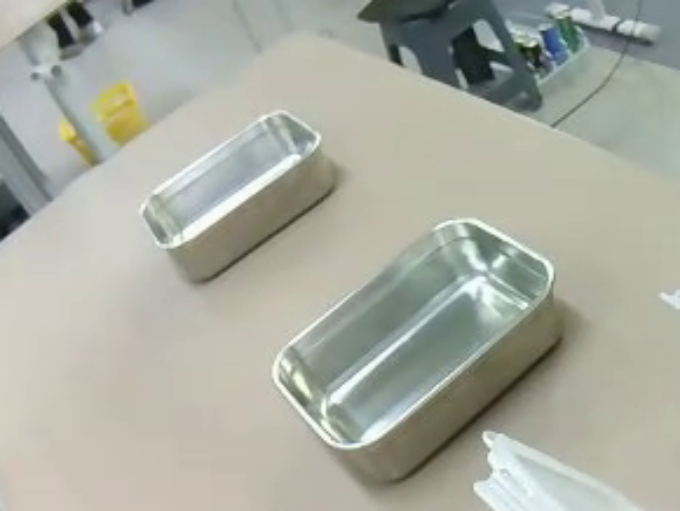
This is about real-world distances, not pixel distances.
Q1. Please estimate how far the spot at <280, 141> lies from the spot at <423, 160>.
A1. 17.2 centimeters.

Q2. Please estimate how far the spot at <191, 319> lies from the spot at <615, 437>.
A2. 42.2 centimeters.

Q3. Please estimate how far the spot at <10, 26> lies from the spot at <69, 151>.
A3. 145.6 centimeters.

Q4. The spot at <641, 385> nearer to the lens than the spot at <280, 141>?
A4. Yes.

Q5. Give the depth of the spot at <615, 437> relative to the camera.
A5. 48.3 centimeters.

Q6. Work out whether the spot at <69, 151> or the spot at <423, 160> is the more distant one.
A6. The spot at <69, 151>.

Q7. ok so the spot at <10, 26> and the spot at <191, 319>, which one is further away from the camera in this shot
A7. The spot at <10, 26>.

